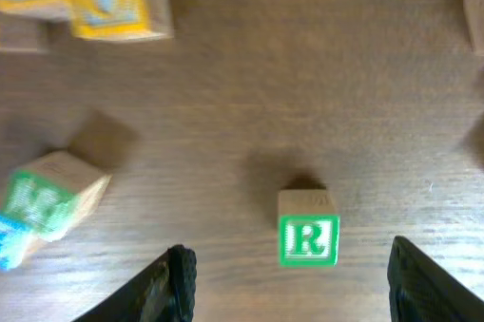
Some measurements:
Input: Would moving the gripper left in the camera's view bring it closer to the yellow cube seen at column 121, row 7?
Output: yes
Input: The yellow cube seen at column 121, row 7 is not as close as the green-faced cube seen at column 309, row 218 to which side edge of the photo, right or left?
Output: right
